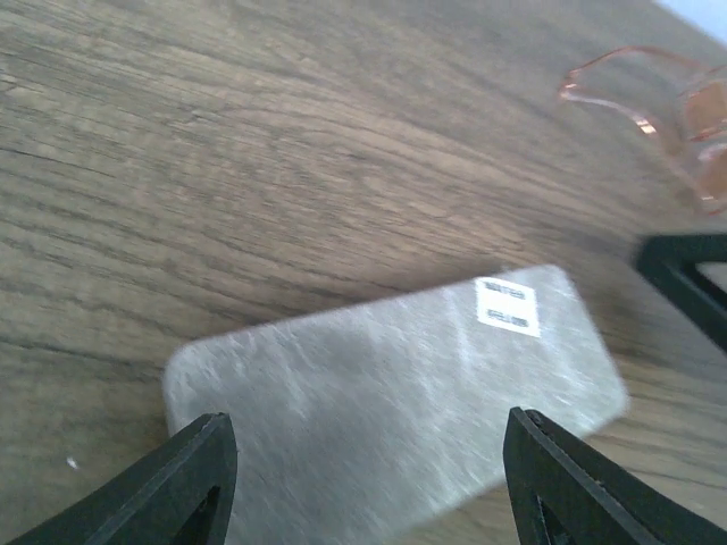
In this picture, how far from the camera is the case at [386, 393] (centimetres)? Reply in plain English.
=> The case at [386, 393] appears at a camera distance of 13.2 centimeters.
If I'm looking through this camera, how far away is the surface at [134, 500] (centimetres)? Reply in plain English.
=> The distance from the camera to the surface at [134, 500] is 6.1 centimeters.
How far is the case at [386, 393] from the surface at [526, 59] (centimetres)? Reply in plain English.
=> The 3D distance between the case at [386, 393] and the surface at [526, 59] comes to 29.7 centimeters.
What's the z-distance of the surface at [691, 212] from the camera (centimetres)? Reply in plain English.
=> The estimated depth of the surface at [691, 212] from the camera is 33.2 centimeters.
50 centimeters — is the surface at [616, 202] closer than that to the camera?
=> Yes
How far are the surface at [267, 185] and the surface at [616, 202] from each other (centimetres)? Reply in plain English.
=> Taking depth into account, the surface at [267, 185] and the surface at [616, 202] are 23.4 centimeters apart.
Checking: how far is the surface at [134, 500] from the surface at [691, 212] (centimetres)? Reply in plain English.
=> From the surface at [134, 500] to the surface at [691, 212] it is 39.4 centimeters.
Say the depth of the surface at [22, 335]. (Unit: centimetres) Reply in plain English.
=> In this image, the depth of the surface at [22, 335] is roughly 13.0 centimeters.
